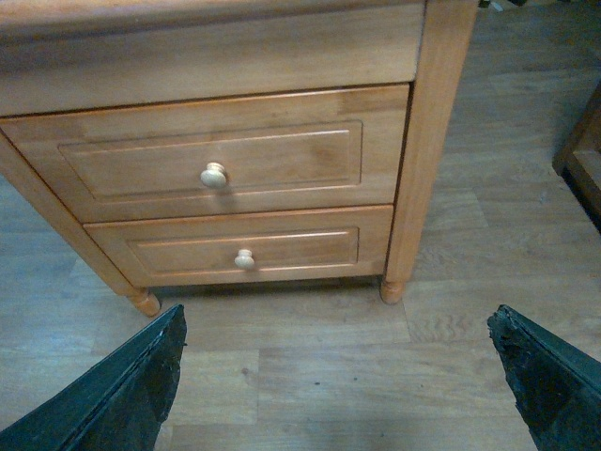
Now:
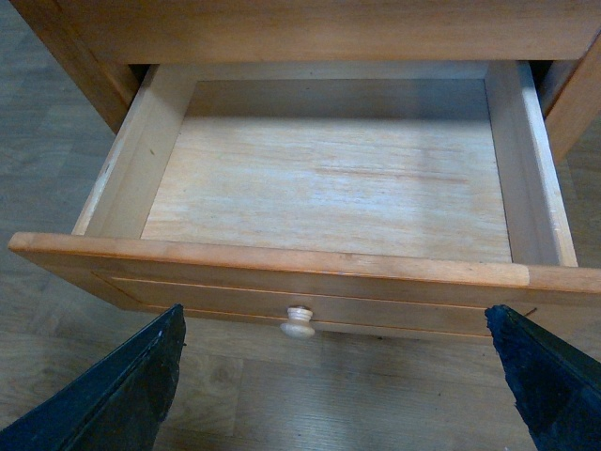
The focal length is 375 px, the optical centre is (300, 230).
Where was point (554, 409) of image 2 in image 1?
on the gripper
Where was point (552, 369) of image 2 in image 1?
on the gripper
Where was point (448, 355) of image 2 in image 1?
[386, 390]
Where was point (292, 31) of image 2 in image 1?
[163, 72]
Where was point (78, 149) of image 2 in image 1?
[5, 225]
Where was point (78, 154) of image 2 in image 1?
[5, 230]
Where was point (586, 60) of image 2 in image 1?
[417, 80]
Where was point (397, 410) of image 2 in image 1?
out of view
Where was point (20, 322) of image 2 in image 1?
out of view
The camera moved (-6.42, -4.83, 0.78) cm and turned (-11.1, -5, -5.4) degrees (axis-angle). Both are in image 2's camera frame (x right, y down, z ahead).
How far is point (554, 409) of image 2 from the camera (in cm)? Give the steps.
In image 1: it moves with the camera, so can't triangulate
Depth by eye ~ 7.7 cm
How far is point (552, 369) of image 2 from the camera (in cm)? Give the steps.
In image 1: it moves with the camera, so can't triangulate
Depth by eye ~ 7.7 cm
